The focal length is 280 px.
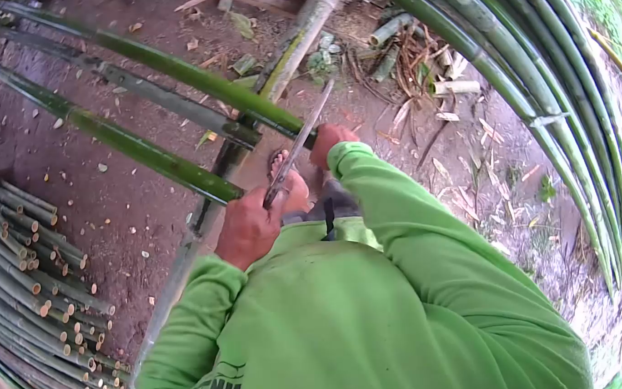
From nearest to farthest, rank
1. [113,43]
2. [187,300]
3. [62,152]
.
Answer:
[187,300]
[113,43]
[62,152]

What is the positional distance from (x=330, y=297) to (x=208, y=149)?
104.8cm

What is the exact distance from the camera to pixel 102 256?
118.5 cm

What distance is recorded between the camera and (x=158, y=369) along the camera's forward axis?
248 mm

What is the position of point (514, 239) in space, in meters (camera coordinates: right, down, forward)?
(1.332, 0.268, 1.447)

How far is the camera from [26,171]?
103.7cm

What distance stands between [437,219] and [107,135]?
662 millimetres

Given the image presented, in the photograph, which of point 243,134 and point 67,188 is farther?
point 67,188

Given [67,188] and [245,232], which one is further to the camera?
[67,188]

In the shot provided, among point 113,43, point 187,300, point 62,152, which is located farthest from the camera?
point 62,152

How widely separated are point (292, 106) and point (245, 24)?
42.7cm

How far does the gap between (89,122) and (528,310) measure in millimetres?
801

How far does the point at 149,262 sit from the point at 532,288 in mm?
1488

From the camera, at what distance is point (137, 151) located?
51.7 cm

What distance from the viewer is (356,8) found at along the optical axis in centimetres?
54.2

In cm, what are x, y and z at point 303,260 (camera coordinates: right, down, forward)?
(-0.8, 8.0, 33.1)

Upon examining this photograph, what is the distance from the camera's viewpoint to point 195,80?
19.12 inches

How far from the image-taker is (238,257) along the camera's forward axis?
1.099 feet

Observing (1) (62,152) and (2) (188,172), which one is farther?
(1) (62,152)

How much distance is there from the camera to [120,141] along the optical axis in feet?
1.688

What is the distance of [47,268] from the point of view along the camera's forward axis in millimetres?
950

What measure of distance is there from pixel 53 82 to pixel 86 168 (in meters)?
0.581

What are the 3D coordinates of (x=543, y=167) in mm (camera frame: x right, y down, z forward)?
(1552, -197, 1370)
